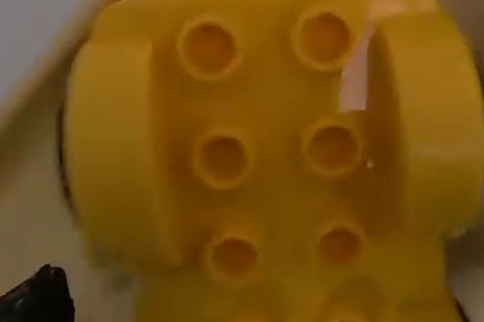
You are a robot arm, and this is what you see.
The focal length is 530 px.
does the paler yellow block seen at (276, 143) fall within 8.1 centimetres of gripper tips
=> Yes.
